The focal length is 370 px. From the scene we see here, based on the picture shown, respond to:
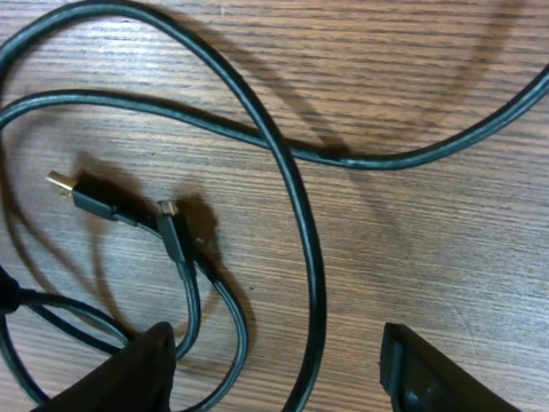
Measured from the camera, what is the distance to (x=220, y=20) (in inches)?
5.05

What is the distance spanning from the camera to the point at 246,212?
157 mm

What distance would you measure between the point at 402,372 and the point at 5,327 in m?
0.20

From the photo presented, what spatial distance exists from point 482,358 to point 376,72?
13.4cm

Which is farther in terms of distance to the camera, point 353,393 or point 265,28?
point 353,393

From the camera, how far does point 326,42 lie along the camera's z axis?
0.409 ft

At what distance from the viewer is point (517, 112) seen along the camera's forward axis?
4.56 inches

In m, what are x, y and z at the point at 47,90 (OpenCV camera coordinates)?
(-0.093, -0.047, 0.152)

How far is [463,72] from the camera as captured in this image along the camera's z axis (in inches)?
4.72

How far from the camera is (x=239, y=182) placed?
152 millimetres

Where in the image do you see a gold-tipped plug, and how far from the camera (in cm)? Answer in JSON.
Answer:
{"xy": [70, 187], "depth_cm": 15.6}

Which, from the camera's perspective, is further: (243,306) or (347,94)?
(243,306)

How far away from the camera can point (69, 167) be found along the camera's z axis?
0.17m

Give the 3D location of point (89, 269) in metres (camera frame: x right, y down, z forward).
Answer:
(-0.093, 0.032, 0.188)

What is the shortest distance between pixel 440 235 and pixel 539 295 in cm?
4.9

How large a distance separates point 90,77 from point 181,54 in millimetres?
40

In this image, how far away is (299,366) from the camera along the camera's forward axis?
0.19 metres

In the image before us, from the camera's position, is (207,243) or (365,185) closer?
(365,185)
